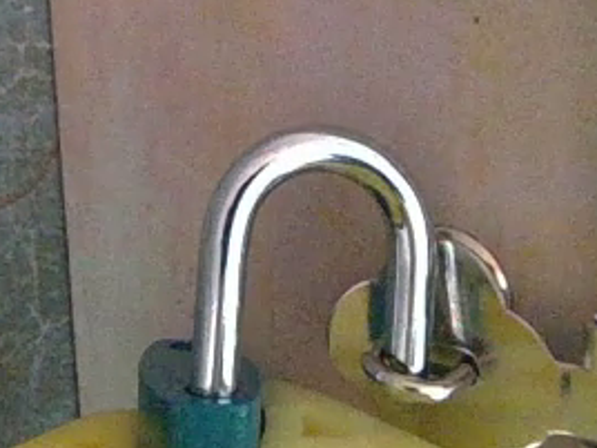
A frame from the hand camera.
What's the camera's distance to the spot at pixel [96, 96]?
Approximately 11.1 centimeters
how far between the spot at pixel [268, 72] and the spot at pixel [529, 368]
Approximately 4.2 centimeters
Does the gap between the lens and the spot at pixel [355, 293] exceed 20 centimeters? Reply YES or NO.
NO
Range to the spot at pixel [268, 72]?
Approximately 10.3 centimeters
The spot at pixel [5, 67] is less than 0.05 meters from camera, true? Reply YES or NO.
NO
